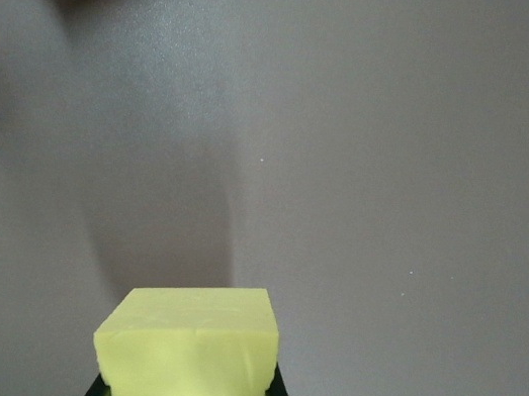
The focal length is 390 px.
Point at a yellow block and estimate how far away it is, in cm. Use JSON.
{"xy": [187, 356], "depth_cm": 13.0}
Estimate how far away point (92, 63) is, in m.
0.213
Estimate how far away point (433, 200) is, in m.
0.242
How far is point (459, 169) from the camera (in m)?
0.240
